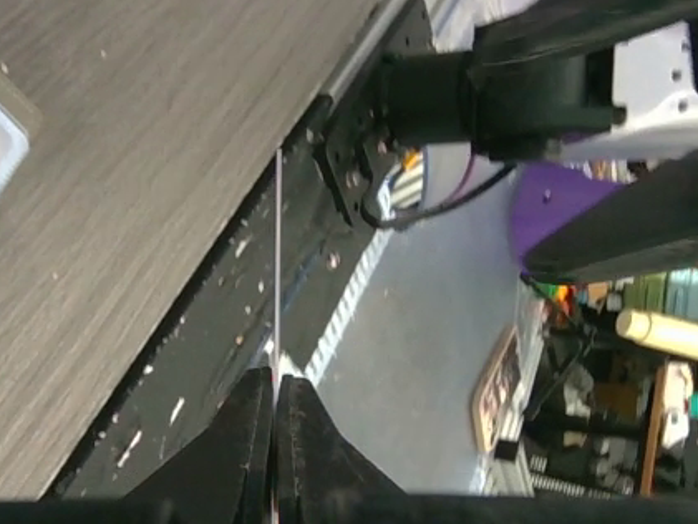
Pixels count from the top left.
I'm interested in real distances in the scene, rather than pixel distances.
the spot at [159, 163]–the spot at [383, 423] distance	30.5 cm.
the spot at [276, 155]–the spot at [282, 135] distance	1.2 cm.
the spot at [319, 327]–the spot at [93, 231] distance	19.4 cm.
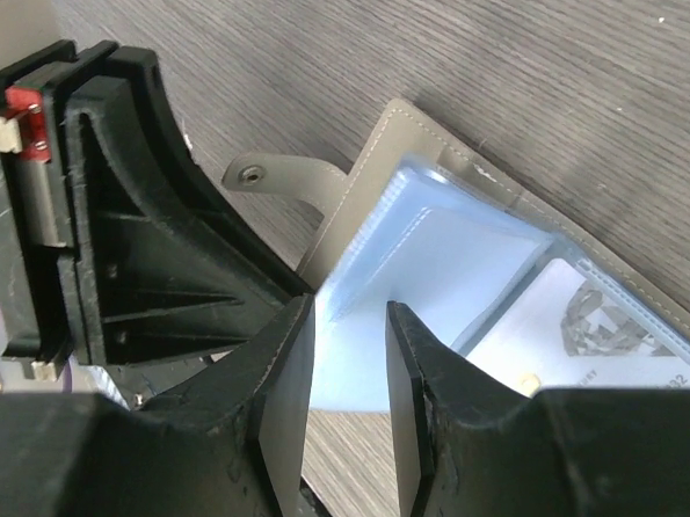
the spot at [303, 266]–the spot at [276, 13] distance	12.1 cm.
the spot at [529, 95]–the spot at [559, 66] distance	1.2 cm.
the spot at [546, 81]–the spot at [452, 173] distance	4.2 cm.
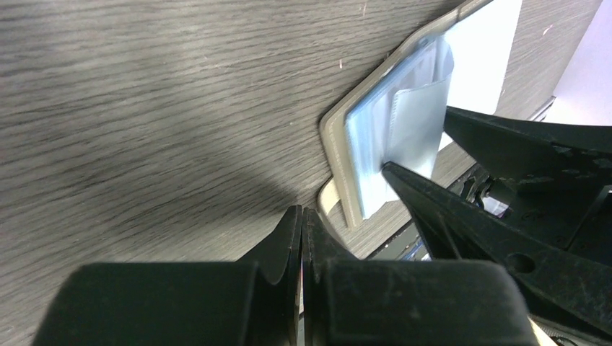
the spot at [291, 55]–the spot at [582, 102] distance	73.6 cm.
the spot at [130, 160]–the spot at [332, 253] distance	6.3 cm.
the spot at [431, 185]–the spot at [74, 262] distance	15.1 cm.
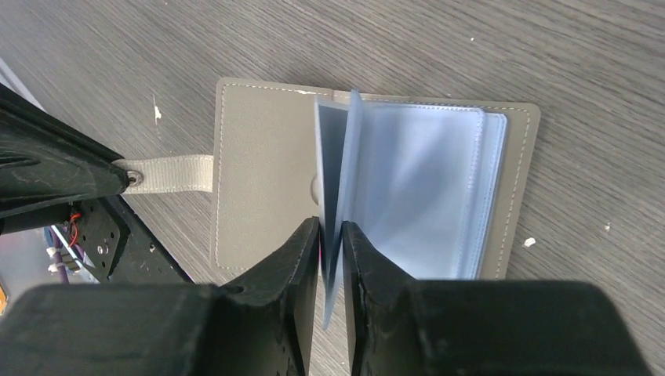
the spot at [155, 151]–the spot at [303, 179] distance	18.2 cm.
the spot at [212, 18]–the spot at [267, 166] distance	13.4 cm.
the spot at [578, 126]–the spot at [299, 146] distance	12.0 cm.
